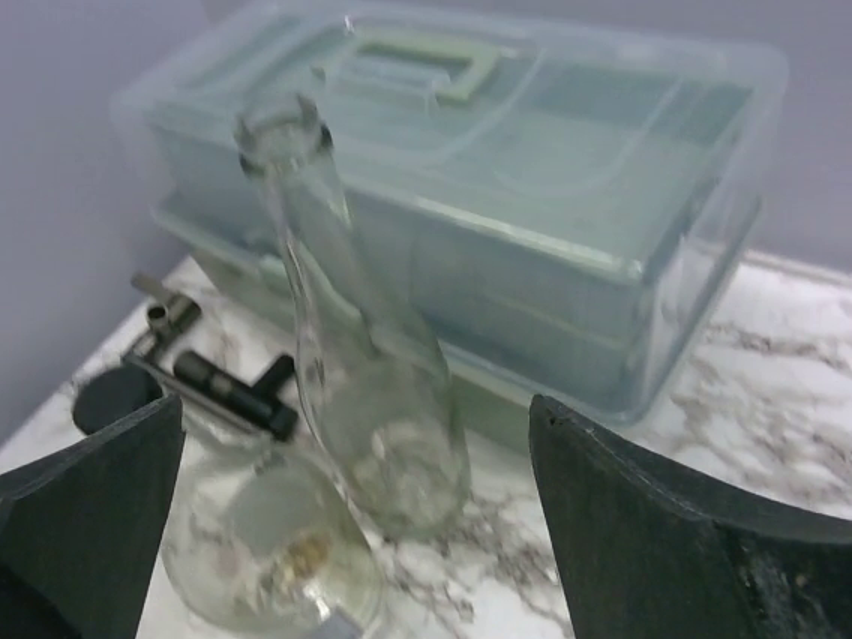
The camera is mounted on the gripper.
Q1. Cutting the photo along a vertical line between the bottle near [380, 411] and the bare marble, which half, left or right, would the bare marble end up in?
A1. right

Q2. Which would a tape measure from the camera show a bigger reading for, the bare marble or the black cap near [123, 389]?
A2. the bare marble

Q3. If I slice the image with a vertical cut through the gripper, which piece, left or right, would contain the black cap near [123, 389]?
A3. left

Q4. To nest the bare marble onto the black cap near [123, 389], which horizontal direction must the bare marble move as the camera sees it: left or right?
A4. left

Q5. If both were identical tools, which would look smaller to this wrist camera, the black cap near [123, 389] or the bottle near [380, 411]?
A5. the bottle

